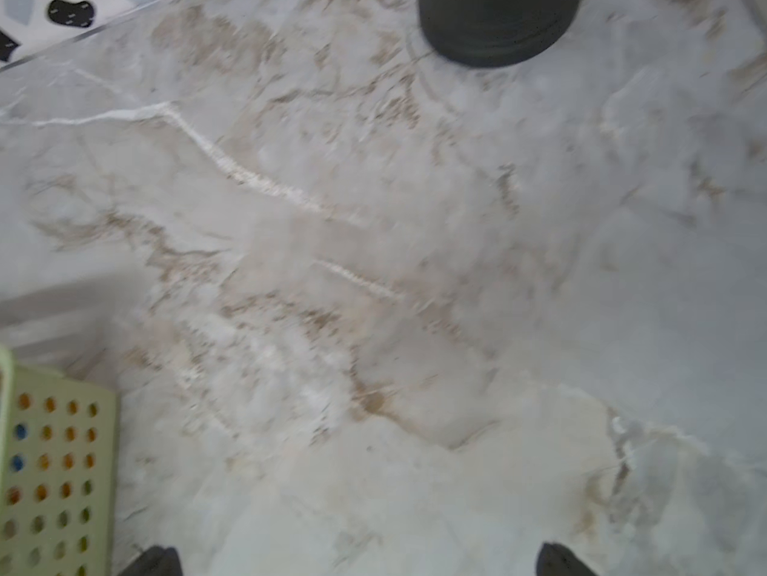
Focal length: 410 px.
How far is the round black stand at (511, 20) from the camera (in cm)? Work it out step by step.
True span ≈ 10.2 cm
Opposite edges: (418, 20), (573, 20)
Span in pixels = 573 − 418 = 155 px
Depth = focal length × true span ÷ span in pixels = 410 × 10.2 ÷ 155 = 27.0 cm
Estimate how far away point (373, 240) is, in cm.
27.3
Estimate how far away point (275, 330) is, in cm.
27.4
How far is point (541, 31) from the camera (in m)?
0.266
